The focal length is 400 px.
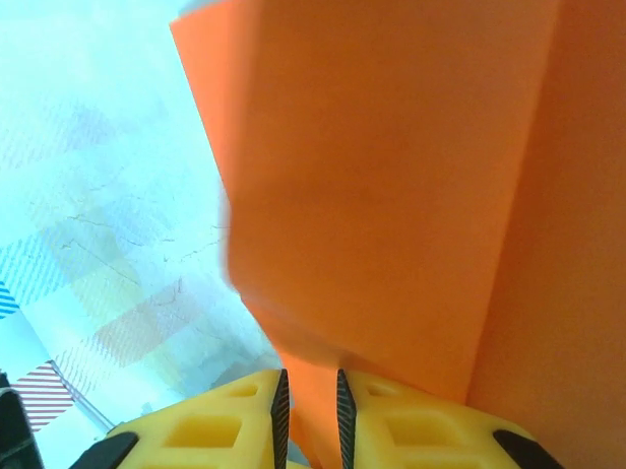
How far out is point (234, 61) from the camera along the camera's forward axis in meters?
0.069

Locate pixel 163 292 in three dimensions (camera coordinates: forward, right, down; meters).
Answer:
(0.150, -0.057, 0.022)

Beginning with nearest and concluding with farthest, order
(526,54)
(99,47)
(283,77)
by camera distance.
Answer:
1. (526,54)
2. (283,77)
3. (99,47)

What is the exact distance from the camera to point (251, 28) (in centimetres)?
6.4

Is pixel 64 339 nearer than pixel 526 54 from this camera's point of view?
No

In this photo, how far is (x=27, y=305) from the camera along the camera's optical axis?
1.372ft

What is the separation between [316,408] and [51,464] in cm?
66.3

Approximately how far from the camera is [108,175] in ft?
0.433

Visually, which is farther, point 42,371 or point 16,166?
point 42,371

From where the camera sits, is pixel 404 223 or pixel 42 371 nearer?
pixel 404 223

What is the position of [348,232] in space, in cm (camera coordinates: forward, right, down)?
(7.0, 0.6, 0.0)

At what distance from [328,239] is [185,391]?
0.504ft

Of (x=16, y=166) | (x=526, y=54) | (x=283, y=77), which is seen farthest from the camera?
(x=16, y=166)

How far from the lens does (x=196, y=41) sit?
7.3 centimetres

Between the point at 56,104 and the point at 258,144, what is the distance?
100 millimetres

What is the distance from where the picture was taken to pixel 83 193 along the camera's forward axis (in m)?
0.155

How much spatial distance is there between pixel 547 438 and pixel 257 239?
0.064m

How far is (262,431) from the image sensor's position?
0.203ft

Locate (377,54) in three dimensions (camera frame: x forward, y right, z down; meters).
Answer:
(0.053, 0.009, -0.024)

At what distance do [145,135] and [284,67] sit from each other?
0.190 feet

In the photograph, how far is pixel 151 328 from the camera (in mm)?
179

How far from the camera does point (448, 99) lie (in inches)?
1.98
